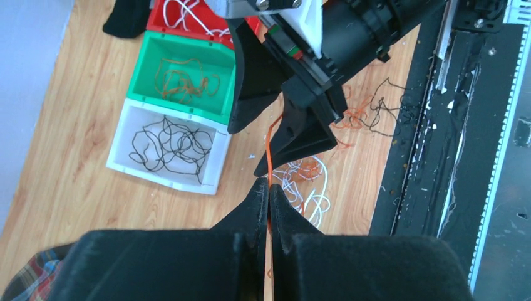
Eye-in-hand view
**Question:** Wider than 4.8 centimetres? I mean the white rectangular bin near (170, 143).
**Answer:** yes

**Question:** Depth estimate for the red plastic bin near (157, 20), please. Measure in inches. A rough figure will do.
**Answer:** 18 inches

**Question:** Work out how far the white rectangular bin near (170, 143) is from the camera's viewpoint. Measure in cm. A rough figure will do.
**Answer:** 51 centimetres

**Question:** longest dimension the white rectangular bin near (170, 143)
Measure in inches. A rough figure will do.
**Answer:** 7 inches

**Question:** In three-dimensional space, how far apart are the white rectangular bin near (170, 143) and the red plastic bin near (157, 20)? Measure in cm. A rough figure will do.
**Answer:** 22 centimetres

